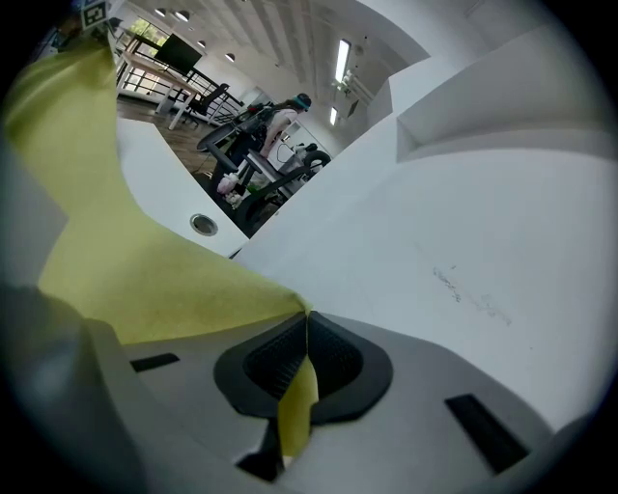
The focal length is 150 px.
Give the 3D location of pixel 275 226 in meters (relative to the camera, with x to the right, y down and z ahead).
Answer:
(-0.174, -0.081, 0.722)

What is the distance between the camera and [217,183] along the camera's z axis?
0.76m

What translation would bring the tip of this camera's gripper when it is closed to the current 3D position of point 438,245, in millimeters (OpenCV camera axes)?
(172, -49, 45)

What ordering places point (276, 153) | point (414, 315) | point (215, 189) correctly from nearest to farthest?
point (414, 315)
point (215, 189)
point (276, 153)

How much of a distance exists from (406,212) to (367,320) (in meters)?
0.22

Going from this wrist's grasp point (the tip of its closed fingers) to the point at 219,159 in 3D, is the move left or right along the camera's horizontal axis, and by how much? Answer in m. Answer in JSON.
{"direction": "left", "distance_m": 0.496}

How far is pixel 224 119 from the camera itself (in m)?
3.50

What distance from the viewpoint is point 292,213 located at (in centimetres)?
68.9

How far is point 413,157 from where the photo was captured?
0.45m

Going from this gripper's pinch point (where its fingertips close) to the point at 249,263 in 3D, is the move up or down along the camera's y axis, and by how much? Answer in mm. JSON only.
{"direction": "down", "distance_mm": 77}

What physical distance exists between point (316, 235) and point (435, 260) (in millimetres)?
526

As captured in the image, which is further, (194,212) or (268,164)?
(268,164)

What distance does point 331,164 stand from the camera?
595mm

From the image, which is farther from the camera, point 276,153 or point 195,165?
point 195,165

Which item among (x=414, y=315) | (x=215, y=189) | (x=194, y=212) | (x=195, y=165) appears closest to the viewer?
(x=414, y=315)

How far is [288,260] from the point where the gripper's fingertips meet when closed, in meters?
0.57

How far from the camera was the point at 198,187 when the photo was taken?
13.35 inches

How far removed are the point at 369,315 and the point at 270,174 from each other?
1.40 meters

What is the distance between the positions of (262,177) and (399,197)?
53.59 inches

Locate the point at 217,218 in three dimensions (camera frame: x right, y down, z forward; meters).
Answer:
(-0.239, -0.061, 0.339)

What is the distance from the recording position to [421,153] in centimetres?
41.6

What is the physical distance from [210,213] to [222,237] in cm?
7.9

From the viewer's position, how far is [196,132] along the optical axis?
83.59 inches

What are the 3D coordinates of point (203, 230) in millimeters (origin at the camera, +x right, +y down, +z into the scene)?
(-237, -27, 281)

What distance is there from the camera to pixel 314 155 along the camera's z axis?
817 millimetres

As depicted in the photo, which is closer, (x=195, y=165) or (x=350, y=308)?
(x=350, y=308)

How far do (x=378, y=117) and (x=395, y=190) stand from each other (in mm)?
642
